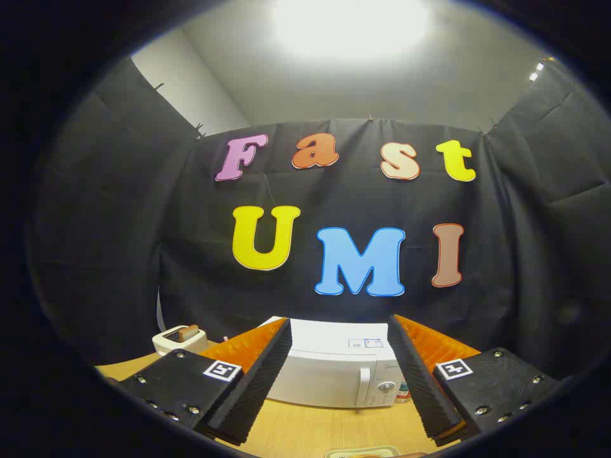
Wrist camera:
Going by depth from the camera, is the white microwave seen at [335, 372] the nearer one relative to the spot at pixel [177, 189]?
Yes
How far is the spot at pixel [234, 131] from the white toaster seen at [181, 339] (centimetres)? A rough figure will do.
Straight line: 121 cm.
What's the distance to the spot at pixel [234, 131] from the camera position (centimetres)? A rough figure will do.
I'd estimate 109 cm.
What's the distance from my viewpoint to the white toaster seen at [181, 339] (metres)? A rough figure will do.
Its depth is about 0.48 m.
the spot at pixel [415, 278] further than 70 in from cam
No
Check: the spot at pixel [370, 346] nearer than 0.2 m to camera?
No
